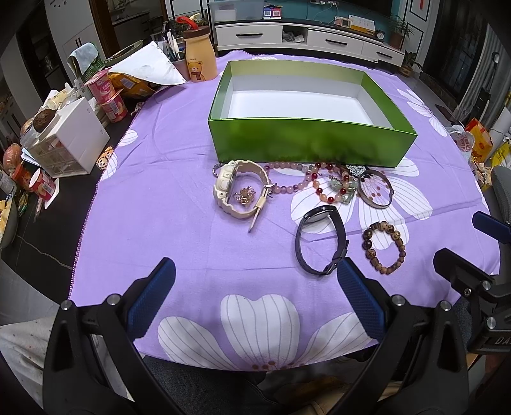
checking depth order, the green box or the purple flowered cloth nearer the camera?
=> the purple flowered cloth
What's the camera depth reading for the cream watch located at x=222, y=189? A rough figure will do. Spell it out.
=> twenty centimetres
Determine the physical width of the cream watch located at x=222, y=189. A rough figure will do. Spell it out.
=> six centimetres
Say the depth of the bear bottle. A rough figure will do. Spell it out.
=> thirty-five centimetres
